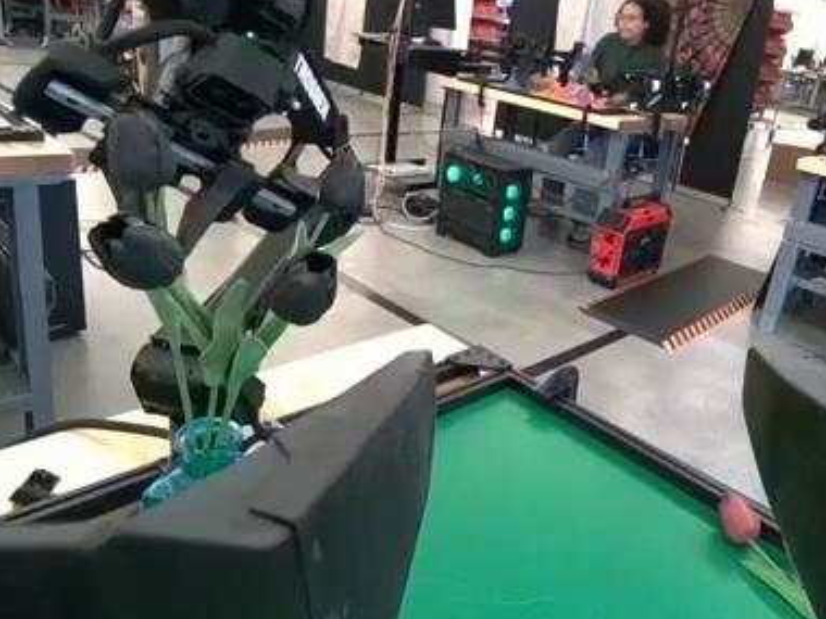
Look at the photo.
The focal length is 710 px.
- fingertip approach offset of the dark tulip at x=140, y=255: 294 millimeters.
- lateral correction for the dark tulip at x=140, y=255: Left.
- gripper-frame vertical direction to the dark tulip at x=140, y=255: Down.
